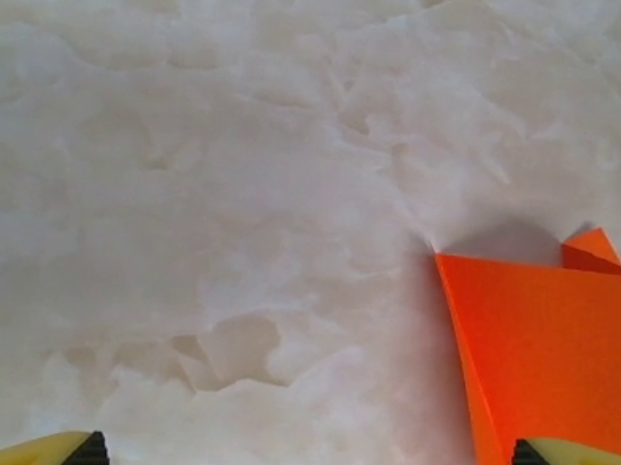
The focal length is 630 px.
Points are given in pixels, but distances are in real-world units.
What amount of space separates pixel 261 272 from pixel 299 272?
0.01 m

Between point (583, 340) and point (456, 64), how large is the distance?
13.5 centimetres

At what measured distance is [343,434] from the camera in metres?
0.23

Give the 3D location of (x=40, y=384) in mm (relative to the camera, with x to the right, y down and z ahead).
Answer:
(-92, 52, 210)

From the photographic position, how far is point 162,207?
0.24 meters

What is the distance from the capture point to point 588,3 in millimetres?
324

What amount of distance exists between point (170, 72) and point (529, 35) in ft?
0.58

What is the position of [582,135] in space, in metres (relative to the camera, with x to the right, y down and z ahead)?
(0.131, -0.047, 0.302)

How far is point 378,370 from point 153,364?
3.39 inches

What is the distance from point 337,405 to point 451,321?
0.06 meters

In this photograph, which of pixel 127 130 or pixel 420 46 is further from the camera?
pixel 420 46

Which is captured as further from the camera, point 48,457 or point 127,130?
point 127,130

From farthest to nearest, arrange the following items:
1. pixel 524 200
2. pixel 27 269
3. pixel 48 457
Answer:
pixel 524 200, pixel 27 269, pixel 48 457

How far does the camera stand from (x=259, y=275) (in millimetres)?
241

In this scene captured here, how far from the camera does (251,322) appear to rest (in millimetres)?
235

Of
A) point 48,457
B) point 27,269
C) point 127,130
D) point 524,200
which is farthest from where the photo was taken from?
point 524,200

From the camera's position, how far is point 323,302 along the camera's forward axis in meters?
0.24

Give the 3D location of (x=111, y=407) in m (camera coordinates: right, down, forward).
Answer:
(-0.069, 0.060, 0.215)

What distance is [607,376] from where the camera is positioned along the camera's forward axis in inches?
9.58

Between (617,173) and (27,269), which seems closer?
(27,269)

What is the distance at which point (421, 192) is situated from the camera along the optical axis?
0.883 ft

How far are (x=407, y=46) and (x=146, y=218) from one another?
0.14 metres

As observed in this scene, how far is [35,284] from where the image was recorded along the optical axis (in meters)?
0.22
